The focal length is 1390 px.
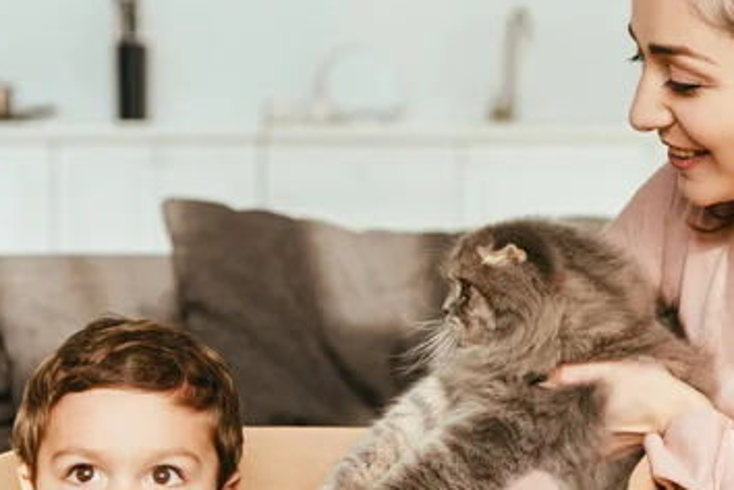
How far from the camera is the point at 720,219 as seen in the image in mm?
1445

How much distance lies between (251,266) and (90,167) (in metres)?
2.63

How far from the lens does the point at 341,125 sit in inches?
195

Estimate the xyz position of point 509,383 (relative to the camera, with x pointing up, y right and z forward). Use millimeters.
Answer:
(-139, 143, 1396)

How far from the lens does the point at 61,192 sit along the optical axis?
4827 millimetres

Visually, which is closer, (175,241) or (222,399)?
(222,399)

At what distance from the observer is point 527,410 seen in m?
1.35

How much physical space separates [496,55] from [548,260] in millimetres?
4293

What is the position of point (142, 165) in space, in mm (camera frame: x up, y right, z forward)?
(279, -786, 4861)

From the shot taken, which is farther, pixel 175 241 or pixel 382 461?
pixel 175 241

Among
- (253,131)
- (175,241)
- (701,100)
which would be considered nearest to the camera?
(701,100)

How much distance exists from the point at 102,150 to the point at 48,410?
3.52m

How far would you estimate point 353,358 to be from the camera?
2289mm

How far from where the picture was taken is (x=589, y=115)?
5.77m

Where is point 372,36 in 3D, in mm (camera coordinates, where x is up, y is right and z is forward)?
(841, 21, 5581)

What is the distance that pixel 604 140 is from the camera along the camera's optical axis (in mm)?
5088

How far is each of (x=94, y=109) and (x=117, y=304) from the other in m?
3.23

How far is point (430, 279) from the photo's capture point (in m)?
2.34

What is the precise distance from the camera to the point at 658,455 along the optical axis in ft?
3.96

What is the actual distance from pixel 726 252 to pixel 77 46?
4.31 m

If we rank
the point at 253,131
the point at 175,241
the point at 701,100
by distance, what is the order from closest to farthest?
the point at 701,100 → the point at 175,241 → the point at 253,131

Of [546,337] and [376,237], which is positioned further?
[376,237]

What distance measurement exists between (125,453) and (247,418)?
0.82m
